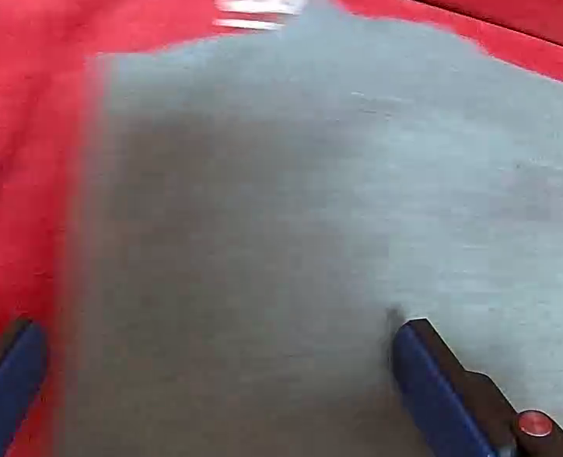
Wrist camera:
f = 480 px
Distance from camera to the surface at [399, 111] minus distance to the surface at [110, 344]: what is it, in centimeters?
4.6 cm

How far away does the surface at [547, 197] sit from the point where this was shot, in centimeters?
17.6 cm

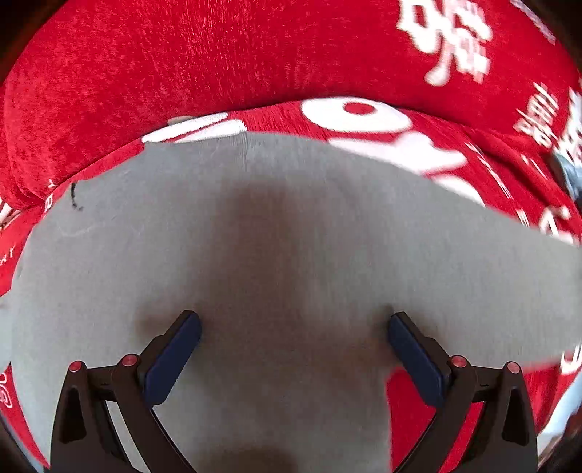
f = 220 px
Distance from camera to the surface at [295, 117] minus distance to the surface at [165, 273]: what is it, in centimeters?
6.7 cm

How far away does the surface at [116, 349] sit from the point where this was shot, in centimeters?
10.1 cm

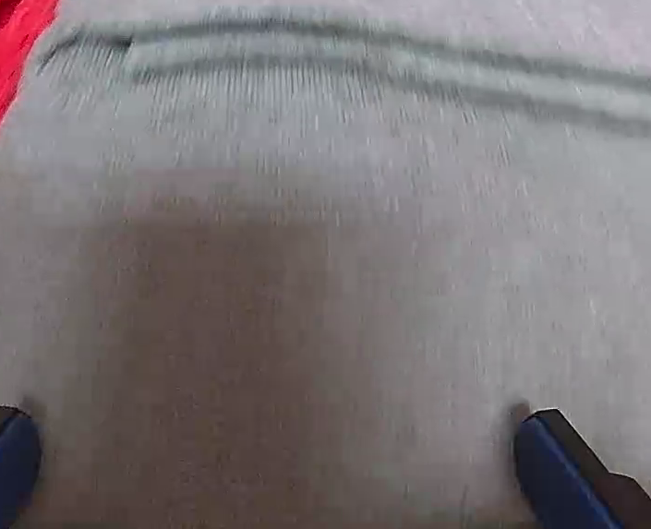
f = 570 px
How far away does the surface at [580, 429] sit from the point where this was shot, in centimeters?
12.1 cm

